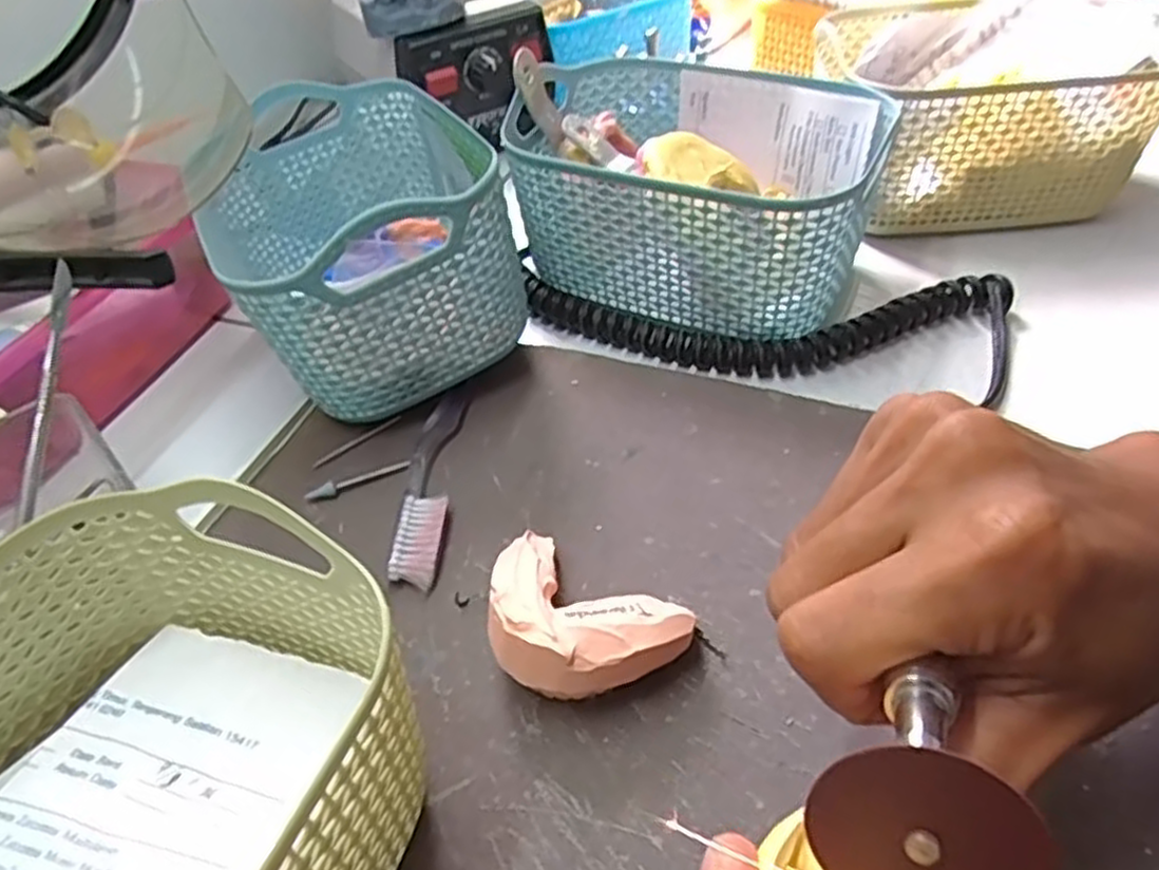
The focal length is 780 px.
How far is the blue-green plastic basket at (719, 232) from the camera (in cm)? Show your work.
Endpoints: (500, 137), (895, 137)
Real size ≈ 19.3 cm
Size in the image = 895 − 500 = 395 px
Depth = focal length × real size / size in the image = 780 × 19.3 / 395 = 38.1 cm
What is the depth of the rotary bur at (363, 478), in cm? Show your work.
Endpoints: (304, 498), (410, 463)
Real size ≈ 4.5 cm
Size in the image = √((410 − 304)² + (498 − 463)²) = 112 px
Depth = focal length × real size / size in the image = 780 × 4.5 / 112 = 31.3 cm
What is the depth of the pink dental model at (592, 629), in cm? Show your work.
Endpoints: (498, 555), (685, 651)
Real size ≈ 6.7 cm
Size in the image = √((685 − 498)² + (651 − 555)²) = 210 px
Depth = focal length × real size / size in the image = 780 × 6.7 / 210 = 24.9 cm
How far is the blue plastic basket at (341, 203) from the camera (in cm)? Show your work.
Endpoints: (359, 82), (359, 423)
Real size ≈ 15.7 cm
Size in the image = 423 − 82 = 341 px
Depth = focal length × real size / size in the image = 780 × 15.7 / 341 = 35.9 cm
